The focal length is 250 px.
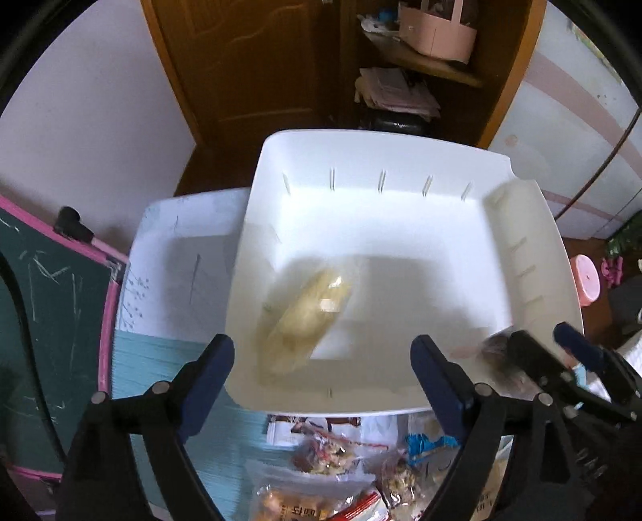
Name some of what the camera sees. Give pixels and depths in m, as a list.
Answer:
- white bin (372, 160): 0.248 m
- snack packets (321, 481): 0.150 m
- yellow packet (304, 316): 0.190 m

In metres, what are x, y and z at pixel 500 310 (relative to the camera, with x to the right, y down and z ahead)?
(0.209, 0.044, 0.225)

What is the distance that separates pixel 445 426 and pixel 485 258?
257 mm

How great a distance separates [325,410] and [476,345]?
181 mm

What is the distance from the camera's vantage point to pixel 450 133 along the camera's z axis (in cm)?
68.5

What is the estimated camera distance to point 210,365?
0.085 m

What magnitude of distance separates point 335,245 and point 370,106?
77.8 cm

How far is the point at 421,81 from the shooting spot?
0.749m

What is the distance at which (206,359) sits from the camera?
86 mm

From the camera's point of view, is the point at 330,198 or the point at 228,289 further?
the point at 330,198

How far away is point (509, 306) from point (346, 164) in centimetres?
25.4

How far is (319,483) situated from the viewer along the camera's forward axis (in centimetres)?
14.8

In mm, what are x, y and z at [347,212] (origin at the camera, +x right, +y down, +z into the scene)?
(33, -70, 281)

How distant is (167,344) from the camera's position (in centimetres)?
22.7

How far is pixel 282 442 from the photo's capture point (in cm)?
17.9

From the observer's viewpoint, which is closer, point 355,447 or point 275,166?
point 355,447

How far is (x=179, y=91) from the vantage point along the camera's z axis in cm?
87.1

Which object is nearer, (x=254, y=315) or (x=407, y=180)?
(x=254, y=315)
